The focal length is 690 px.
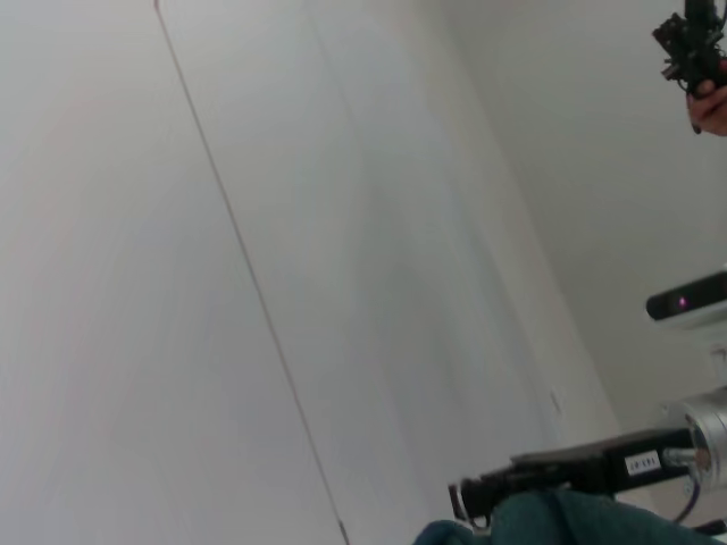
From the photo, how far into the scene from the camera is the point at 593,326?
1555mm

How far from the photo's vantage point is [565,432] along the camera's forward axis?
1.242 metres

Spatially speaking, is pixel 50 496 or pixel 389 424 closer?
pixel 50 496

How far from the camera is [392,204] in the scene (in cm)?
104.4

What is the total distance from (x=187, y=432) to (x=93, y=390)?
0.090 m

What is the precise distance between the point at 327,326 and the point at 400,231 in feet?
0.954

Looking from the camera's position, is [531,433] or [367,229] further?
[531,433]

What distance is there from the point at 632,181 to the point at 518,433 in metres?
0.700

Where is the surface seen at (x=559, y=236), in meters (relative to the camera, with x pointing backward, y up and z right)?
(-1.587, 0.089, 0.465)

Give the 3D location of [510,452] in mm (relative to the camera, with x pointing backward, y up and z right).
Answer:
(-1035, -264, 230)

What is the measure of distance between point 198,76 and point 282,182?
15.1 centimetres

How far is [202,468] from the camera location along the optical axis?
574 millimetres

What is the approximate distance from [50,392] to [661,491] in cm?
139.2

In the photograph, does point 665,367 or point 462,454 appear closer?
point 462,454

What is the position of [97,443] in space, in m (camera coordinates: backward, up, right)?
(-0.508, -0.122, -0.188)

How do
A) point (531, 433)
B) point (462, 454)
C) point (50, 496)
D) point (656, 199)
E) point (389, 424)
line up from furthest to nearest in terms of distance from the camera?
point (656, 199), point (531, 433), point (462, 454), point (389, 424), point (50, 496)

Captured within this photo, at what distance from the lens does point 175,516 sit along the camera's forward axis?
0.536 m

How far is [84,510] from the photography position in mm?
480

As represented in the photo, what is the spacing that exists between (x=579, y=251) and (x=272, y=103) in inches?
36.45

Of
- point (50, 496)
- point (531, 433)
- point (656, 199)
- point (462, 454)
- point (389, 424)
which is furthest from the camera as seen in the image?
point (656, 199)

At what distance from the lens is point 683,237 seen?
1.454 metres

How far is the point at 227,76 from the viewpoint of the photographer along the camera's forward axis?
0.830 m

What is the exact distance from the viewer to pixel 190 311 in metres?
0.631
